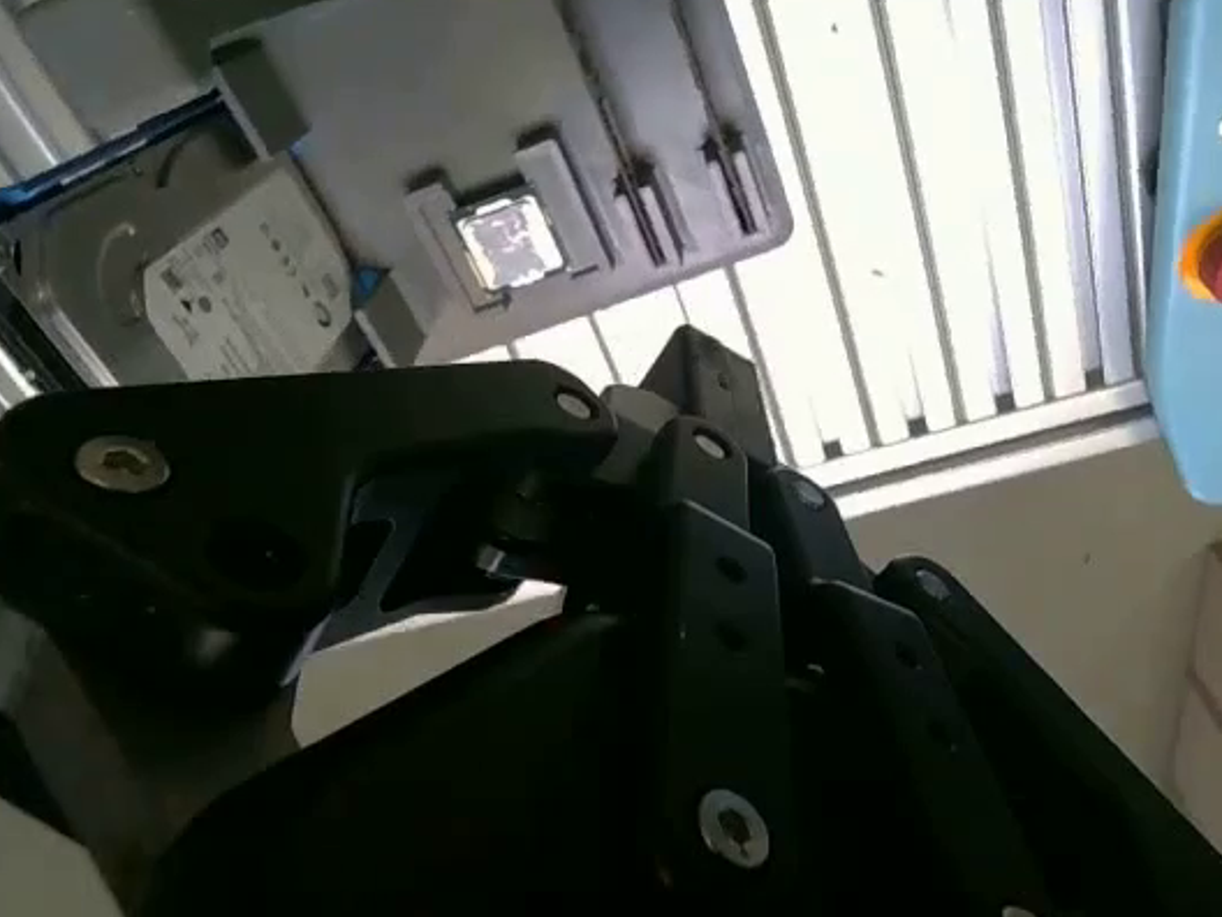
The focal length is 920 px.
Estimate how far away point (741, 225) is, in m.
0.34
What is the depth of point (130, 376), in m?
0.24
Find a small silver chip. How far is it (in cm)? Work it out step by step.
Position in the image: (512, 246)
Endpoints: (491, 202), (528, 284)
Size in the image = √((528 - 491)² + (284 - 202)²) = 90 px
True size ≈ 3.5 cm
Distance = focal length · true size / size in the image = 920 · 3.5 / 90 = 35.8 cm
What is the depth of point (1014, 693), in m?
0.10
